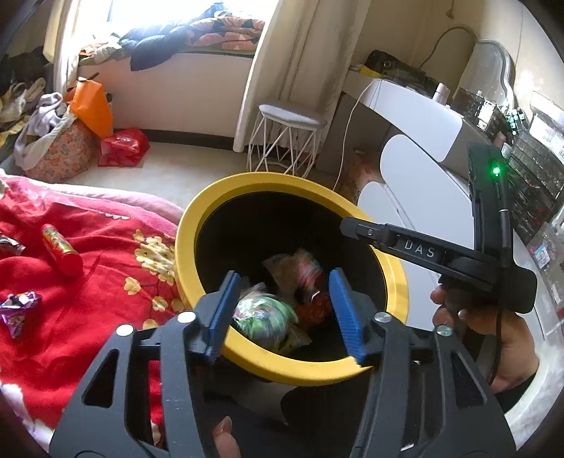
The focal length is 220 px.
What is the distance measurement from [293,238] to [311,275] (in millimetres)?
68

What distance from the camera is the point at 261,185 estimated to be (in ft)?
0.953

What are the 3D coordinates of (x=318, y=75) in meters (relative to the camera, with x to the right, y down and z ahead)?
(0.205, -0.824, 0.980)

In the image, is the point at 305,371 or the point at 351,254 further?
the point at 351,254

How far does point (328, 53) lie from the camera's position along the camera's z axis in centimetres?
88.3

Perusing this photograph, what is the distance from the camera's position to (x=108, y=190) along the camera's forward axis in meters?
0.251

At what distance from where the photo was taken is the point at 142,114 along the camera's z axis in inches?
43.53

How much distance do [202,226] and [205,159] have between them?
3.864ft

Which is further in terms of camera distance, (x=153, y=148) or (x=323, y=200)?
(x=153, y=148)

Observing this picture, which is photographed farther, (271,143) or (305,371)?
(271,143)

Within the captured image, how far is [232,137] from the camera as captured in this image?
52.35 inches

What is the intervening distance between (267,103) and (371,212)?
2.322ft

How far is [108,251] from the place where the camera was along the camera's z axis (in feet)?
0.578

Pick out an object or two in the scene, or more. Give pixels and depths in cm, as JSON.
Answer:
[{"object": "yellow-rimmed bin", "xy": [197, 225], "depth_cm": 20.0}]

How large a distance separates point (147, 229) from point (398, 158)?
0.664 metres

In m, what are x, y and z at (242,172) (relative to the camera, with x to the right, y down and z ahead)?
(-0.229, -0.307, 1.240)

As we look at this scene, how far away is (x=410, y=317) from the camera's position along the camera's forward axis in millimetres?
438

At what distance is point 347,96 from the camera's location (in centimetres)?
106.2
